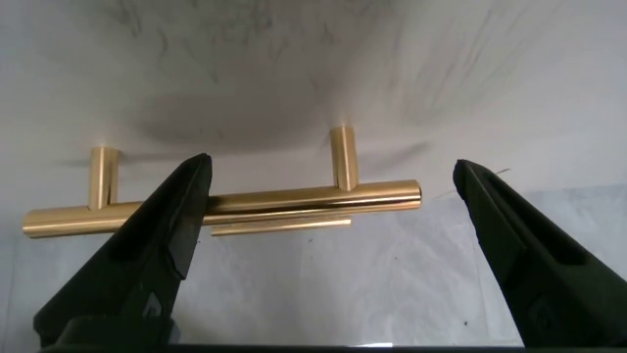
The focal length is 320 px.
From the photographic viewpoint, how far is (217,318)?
507 millimetres

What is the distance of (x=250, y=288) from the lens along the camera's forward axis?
51.4cm

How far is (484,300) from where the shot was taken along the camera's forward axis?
505mm

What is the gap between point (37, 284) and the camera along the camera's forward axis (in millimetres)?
499

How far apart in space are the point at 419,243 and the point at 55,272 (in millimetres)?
580

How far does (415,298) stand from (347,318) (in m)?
0.114

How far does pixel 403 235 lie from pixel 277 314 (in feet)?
0.777

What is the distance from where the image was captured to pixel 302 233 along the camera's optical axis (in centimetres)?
52.2

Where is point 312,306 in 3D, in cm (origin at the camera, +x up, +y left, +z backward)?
(-20.7, 0.0, -50.9)

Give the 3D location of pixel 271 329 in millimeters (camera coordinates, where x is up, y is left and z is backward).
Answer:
(-243, 63, -504)

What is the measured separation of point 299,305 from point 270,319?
0.050 m

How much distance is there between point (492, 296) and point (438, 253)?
0.350ft

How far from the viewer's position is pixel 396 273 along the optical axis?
51.4 centimetres

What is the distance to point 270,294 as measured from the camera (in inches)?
20.19

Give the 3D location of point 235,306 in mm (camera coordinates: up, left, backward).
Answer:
(-208, 122, -510)

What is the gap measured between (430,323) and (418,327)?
0.066 feet

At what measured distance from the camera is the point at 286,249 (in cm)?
51.8

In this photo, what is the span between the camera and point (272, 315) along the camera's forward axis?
19.98 inches
